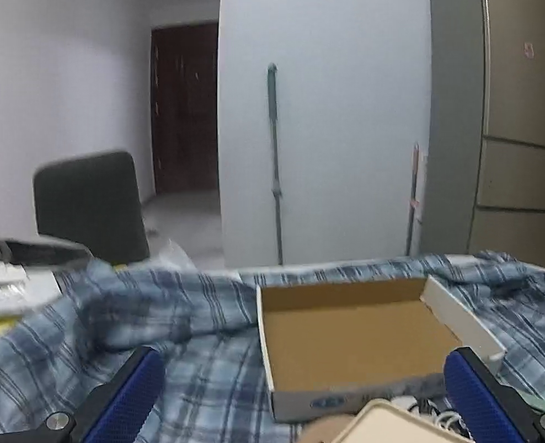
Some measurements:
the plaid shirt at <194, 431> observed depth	0.248 m
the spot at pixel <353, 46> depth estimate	1.313 m
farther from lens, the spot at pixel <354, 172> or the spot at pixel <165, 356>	The spot at pixel <354, 172>
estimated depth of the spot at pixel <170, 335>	0.340 m
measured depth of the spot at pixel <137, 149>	3.566 m
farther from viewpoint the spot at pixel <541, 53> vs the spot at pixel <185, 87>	The spot at pixel <185, 87>
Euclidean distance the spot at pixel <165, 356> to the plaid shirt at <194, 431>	0.101 m
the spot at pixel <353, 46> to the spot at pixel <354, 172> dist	0.577 m
